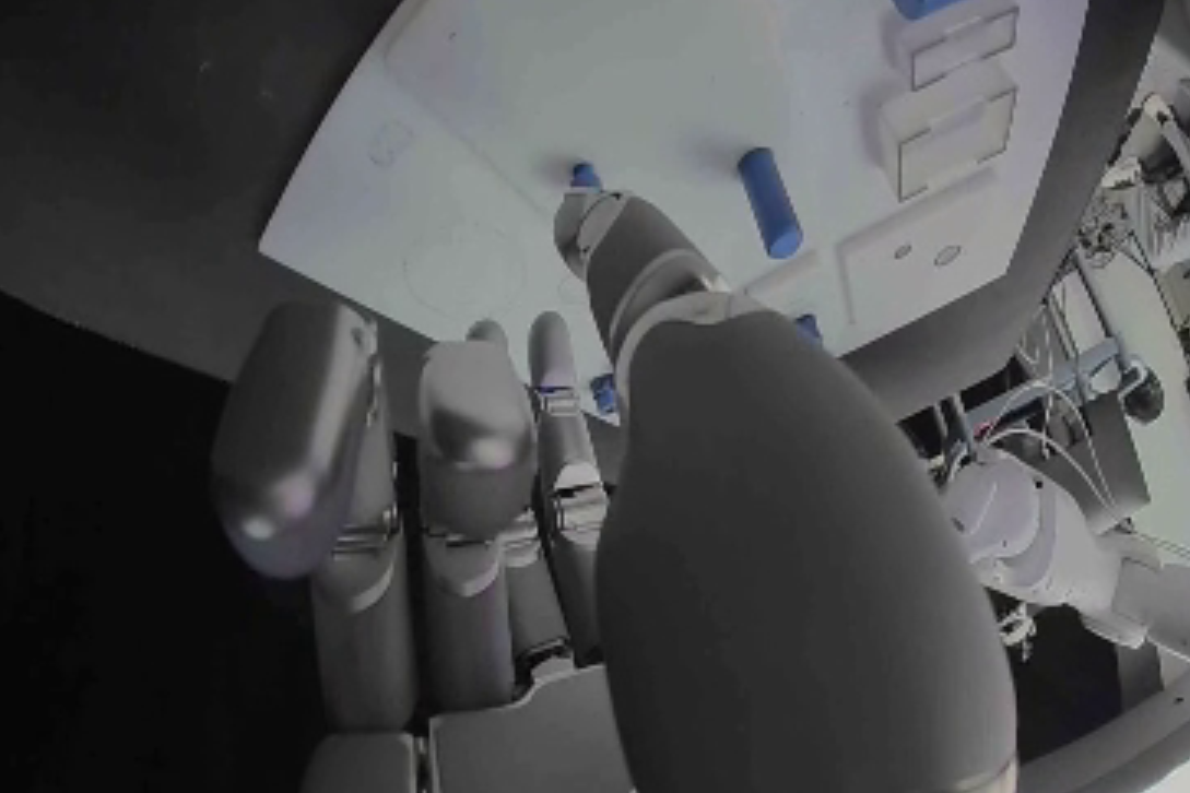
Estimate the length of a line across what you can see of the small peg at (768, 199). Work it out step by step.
Physical size ≈ 4.0 cm
Edges: (750, 149), (790, 257)
Apparent size = √((790 - 750)² + (257 - 149)²) = 115 px
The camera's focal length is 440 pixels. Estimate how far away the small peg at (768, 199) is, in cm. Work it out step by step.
Depth = focal length × physical size / apparent size = 440 × 4.0 / 115 = 15.3 cm
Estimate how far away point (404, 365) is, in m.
0.253
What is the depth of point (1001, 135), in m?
0.164
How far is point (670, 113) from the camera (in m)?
0.145
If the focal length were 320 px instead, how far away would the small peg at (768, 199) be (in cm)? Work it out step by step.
Depth = focal length × physical size / apparent size = 320 × 4.0 / 115 = 11.1 cm
